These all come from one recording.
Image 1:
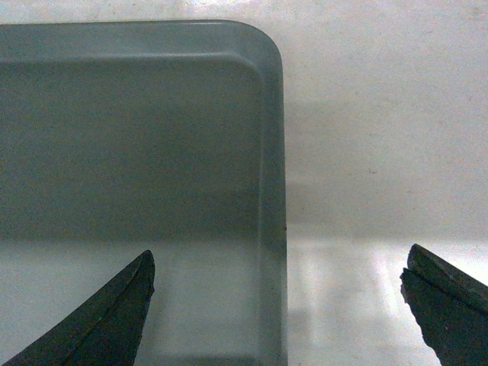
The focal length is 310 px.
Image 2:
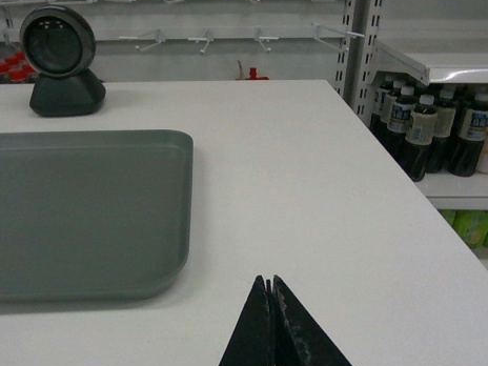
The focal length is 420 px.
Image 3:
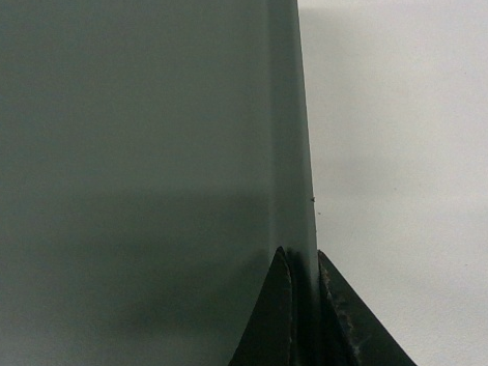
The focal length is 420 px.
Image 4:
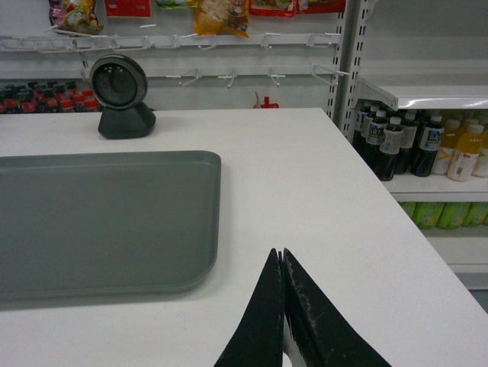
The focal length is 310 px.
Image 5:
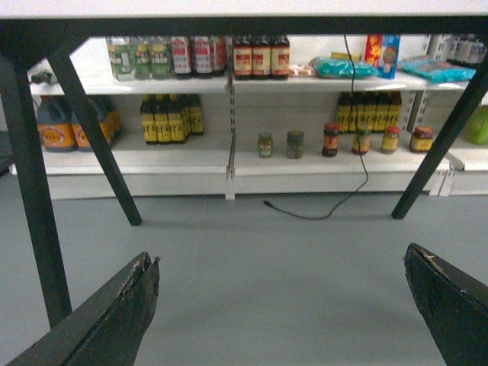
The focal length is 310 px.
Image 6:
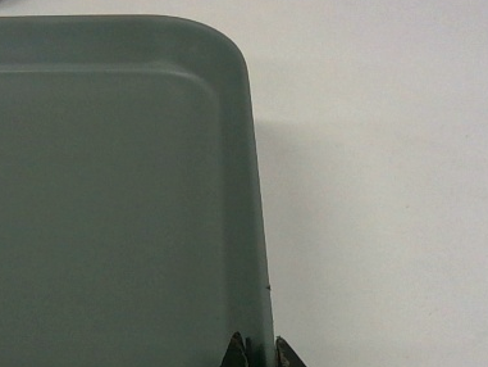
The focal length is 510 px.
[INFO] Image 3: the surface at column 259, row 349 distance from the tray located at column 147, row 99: 9.0 centimetres
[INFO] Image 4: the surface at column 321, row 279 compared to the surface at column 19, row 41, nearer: the surface at column 321, row 279
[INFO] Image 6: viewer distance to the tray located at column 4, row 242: 12.6 centimetres
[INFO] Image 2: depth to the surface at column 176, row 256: 31.0 centimetres
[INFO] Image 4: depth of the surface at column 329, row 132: 58.3 centimetres
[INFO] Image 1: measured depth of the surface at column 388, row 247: 12.4 centimetres
